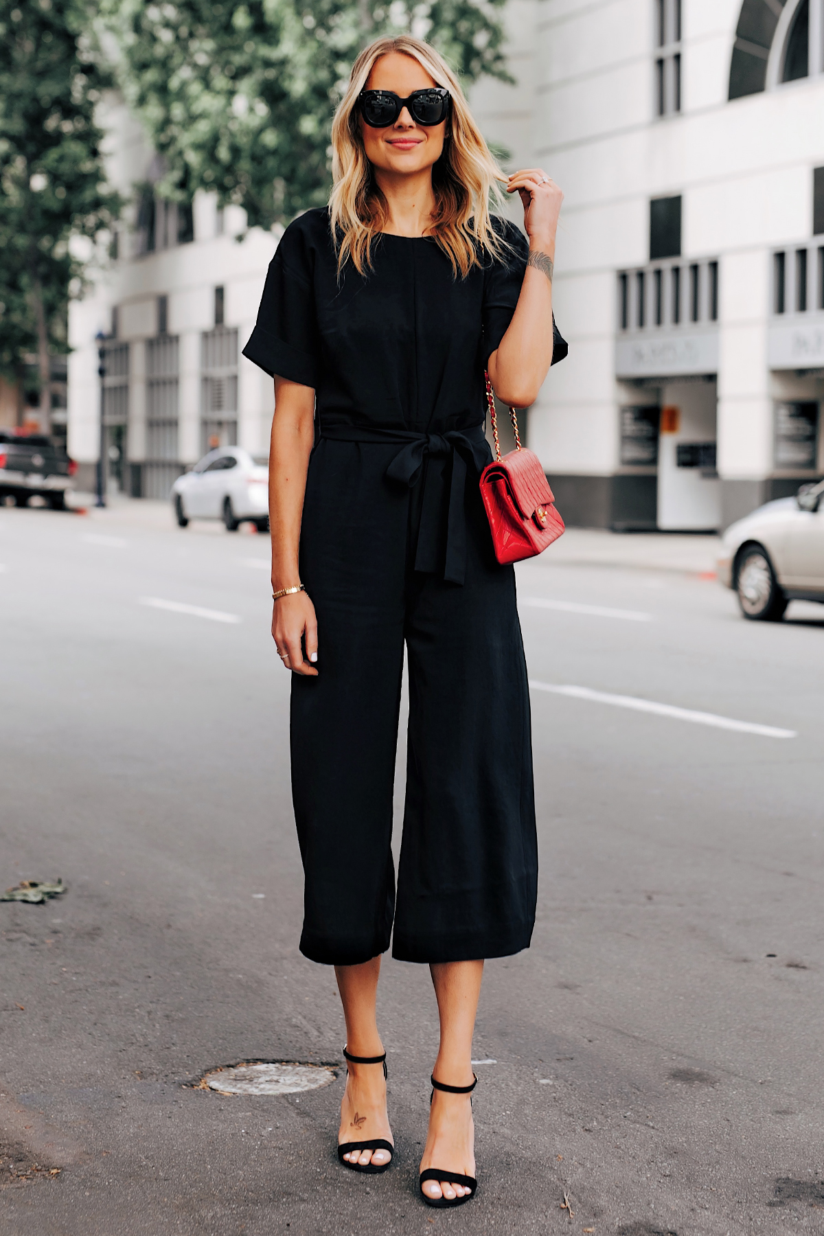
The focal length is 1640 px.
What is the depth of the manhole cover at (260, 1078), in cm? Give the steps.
Edge pixels: (202, 1078), (335, 1078)
Real span ~ 30.0 cm
Apparent span = 335 - 202 = 133 px
Depth = focal length * real span / apparent span = 1640 * 30.0 / 133 = 369.9 cm
